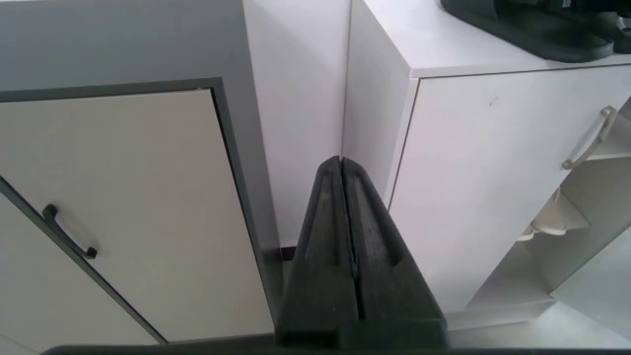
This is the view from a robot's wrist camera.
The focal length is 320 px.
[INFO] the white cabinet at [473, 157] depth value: 15 inches.
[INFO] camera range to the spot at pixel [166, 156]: 13 inches.
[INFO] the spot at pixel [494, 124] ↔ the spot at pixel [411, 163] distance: 4 inches.
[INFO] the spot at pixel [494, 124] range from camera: 13 inches.
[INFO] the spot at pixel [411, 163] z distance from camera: 14 inches.
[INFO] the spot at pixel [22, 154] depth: 12 inches.
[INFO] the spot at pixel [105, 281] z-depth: 20 inches.
